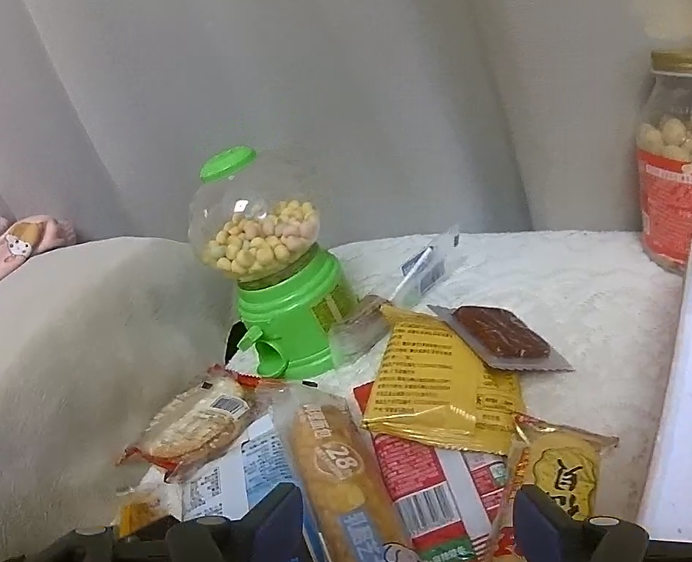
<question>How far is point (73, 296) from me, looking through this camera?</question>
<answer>32.8cm</answer>
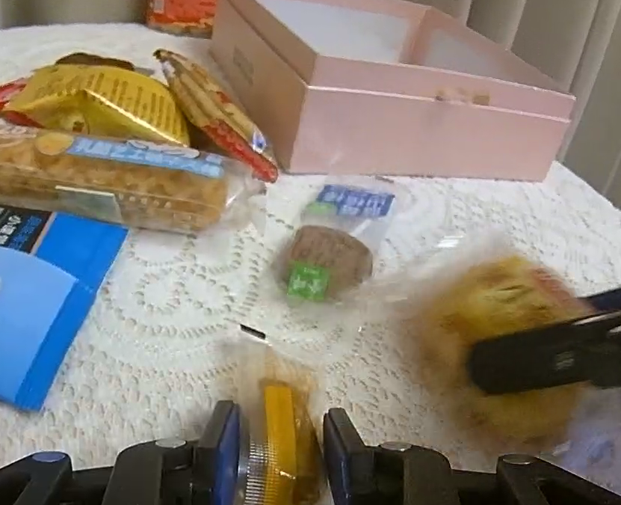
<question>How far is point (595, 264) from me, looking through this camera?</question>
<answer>30.0cm</answer>
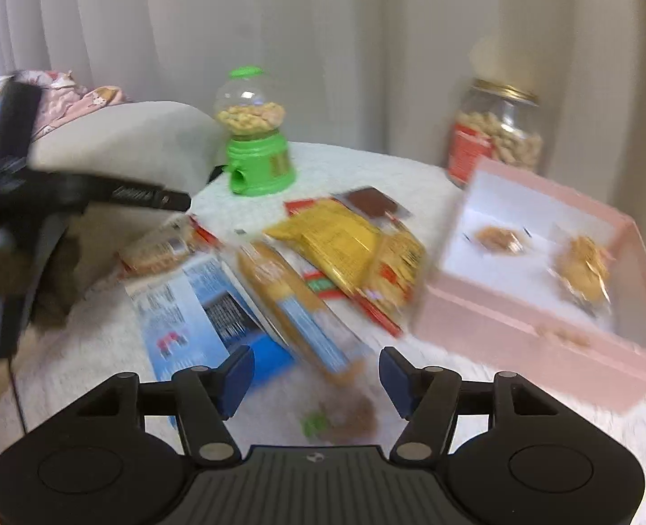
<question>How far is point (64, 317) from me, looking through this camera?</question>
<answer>25.3cm</answer>
